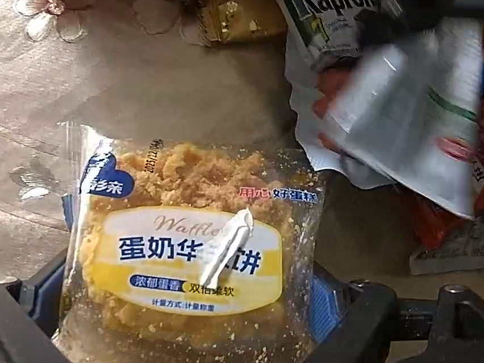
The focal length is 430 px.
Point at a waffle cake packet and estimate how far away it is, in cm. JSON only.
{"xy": [188, 269], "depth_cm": 11.4}
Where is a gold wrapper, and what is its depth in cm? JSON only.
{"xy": [236, 5], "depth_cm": 19.6}
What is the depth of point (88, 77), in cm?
18.3
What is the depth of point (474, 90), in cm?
15.6
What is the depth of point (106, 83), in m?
0.183
